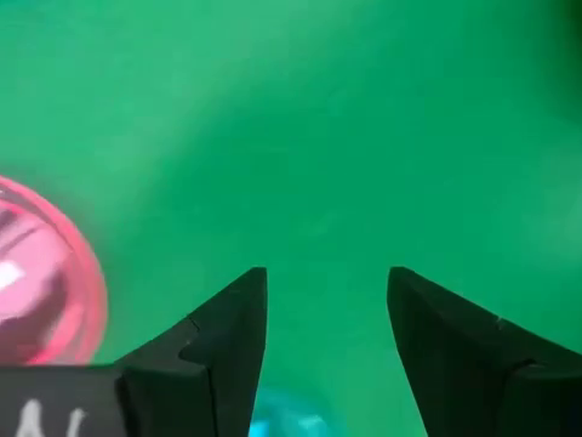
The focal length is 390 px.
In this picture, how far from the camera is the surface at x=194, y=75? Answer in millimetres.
234 mm

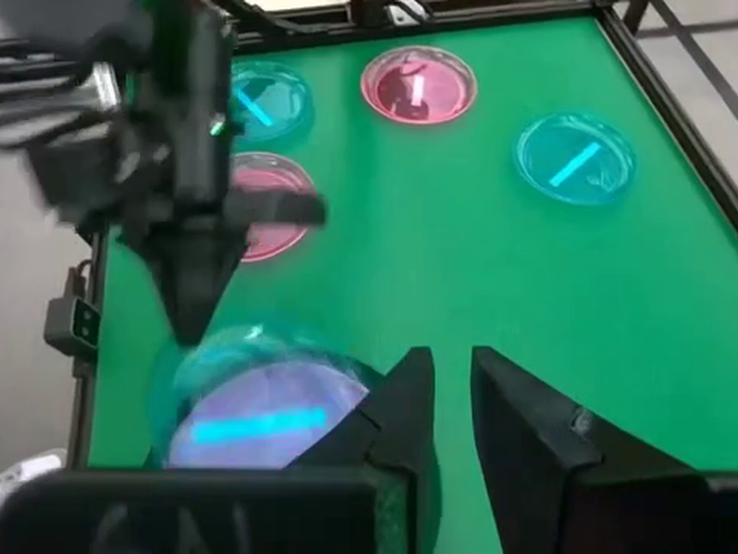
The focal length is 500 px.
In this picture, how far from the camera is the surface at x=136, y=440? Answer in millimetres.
462 mm

